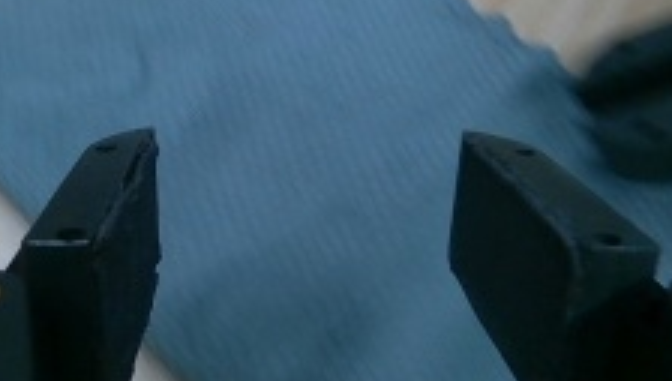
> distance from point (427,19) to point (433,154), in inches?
1.6in
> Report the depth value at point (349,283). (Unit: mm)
140mm
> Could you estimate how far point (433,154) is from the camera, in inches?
6.1in
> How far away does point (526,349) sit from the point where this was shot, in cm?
8.3cm
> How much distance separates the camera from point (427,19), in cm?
17.3cm
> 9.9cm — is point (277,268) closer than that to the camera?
nope
